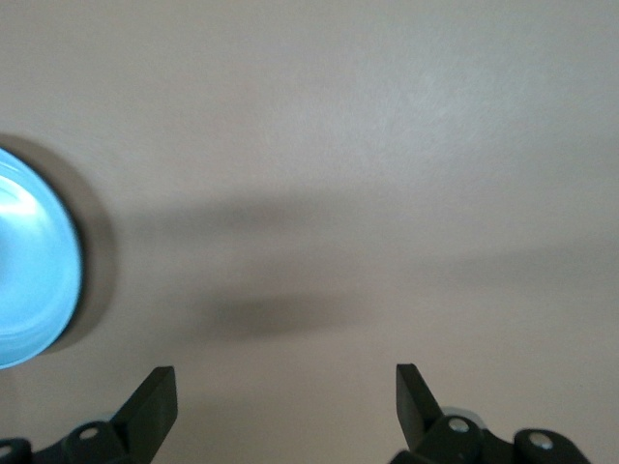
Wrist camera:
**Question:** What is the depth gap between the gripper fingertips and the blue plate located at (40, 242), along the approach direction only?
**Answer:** Roughly 0.150 meters.

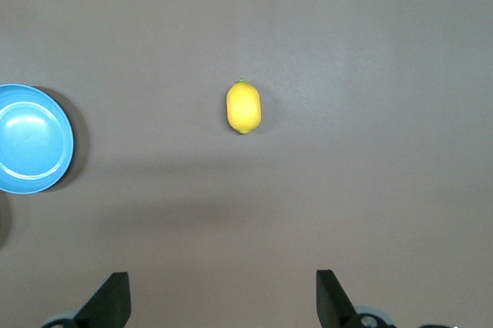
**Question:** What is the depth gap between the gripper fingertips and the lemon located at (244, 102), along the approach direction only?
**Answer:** Roughly 0.379 meters.

